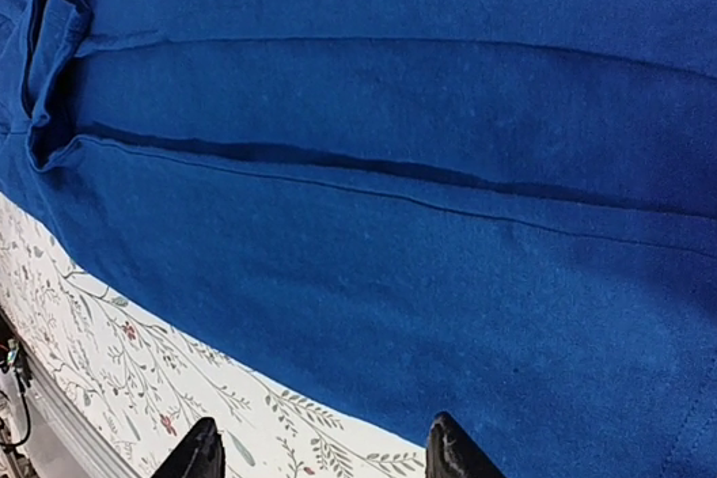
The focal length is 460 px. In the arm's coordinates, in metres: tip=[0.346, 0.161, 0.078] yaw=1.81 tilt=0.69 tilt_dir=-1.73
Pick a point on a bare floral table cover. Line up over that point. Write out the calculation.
Bare floral table cover: pixel (307, 466)
Going straight down, the gripper lands at: (441, 327)
Offset right in the image ~ -0.066 m
Offset up in the image ~ -0.103 m
Image right, in the arm's axes = (cos(yaw), sin(yaw)) = (cos(1.81), sin(1.81)) = (-0.237, 0.972)
Image up, in the arm's axes = (-sin(yaw), cos(yaw)) = (-0.972, -0.237)
Move = offset right * image right + offset up * image up = -0.066 * (-0.237, 0.972) + (-0.103) * (-0.972, -0.237) = (0.116, -0.040) m
Target = tip + move = (0.346, 0.161) + (0.116, -0.040) = (0.462, 0.121) m
Distance to move = sqrt(0.116**2 + (-0.040)**2) = 0.123 m
Lined up before moving (within 0.02 m)? 0.123 >= 0.02, so no
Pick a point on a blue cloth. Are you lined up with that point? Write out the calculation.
Blue cloth: pixel (403, 135)
Going straight down, the gripper lands at: (441, 327)
Offset right in the image ~ -0.016 m
Offset up in the image ~ 0.062 m
Image right, in the arm's axes = (cos(yaw), sin(yaw)) = (cos(1.81), sin(1.81)) = (-0.237, 0.972)
Image up, in the arm's axes = (-sin(yaw), cos(yaw)) = (-0.972, -0.237)
Move = offset right * image right + offset up * image up = -0.016 * (-0.237, 0.972) + 0.062 * (-0.972, -0.237) = (-0.056, -0.030) m
Target = tip + move = (0.346, 0.161) + (-0.056, -0.030) = (0.290, 0.131) m
Distance to move = sqrt((-0.056)**2 + (-0.030)**2) = 0.064 m
Lined up (within 0.02 m)? 0.064 >= 0.02, so no
